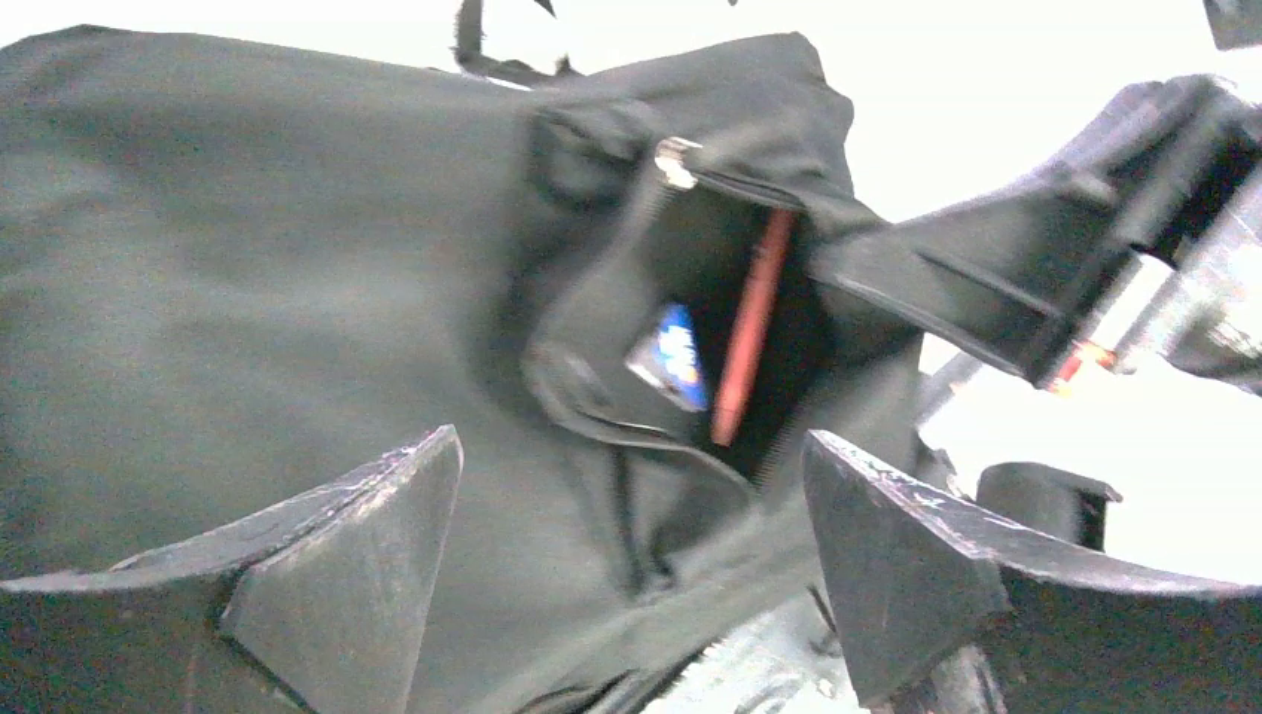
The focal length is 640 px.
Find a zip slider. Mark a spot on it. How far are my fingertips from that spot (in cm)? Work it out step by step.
Where the fingertips would meet: at (624, 444), depth ≈ 14.9 cm
Zip slider: at (671, 148), depth ≈ 23.1 cm
Ahead = object depth - fingertip depth = 23.1 - 14.9 = 8.2 cm
Right of the fingertips ≈ 1.6 cm
Down from the fingertips ≈ -9.7 cm
Distance = √(ahead² + right² + down²) = √(8.2² + 1.6² + (-9.7)²) = 12.8 cm
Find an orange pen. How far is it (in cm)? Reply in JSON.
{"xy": [768, 259], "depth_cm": 30.8}
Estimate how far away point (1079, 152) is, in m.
0.211
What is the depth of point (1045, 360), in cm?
21.6
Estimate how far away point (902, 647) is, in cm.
9.3
